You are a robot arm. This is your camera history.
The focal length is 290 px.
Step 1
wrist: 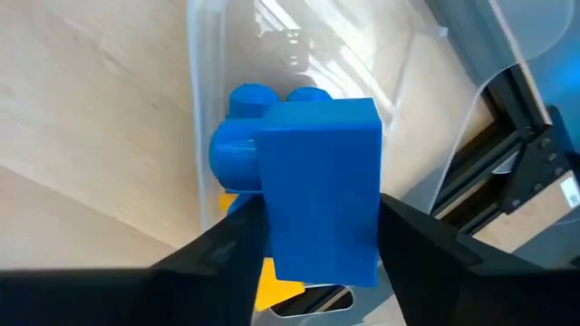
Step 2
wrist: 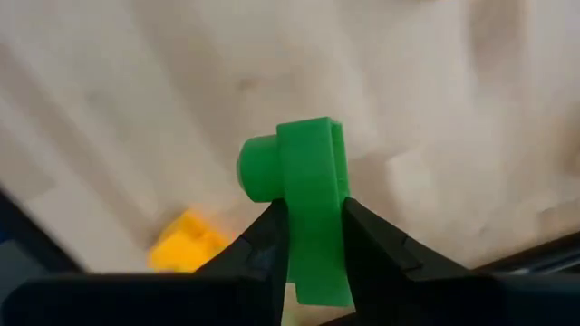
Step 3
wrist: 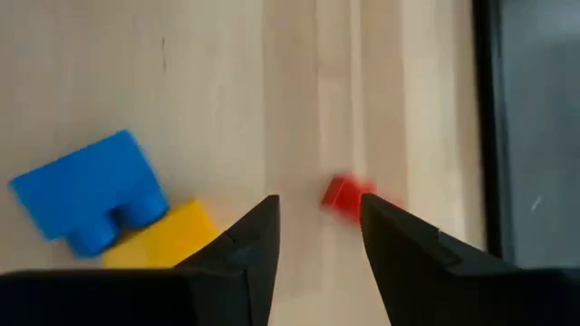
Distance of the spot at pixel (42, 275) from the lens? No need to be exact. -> approximately 36 mm
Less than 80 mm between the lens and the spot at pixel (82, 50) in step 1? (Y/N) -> N
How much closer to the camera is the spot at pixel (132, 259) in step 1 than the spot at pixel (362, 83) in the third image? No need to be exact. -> 43 mm
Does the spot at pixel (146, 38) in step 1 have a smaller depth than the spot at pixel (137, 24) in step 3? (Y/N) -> Y
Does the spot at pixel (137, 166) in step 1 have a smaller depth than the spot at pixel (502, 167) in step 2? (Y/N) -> Y
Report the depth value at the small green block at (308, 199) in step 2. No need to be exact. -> approximately 95 mm
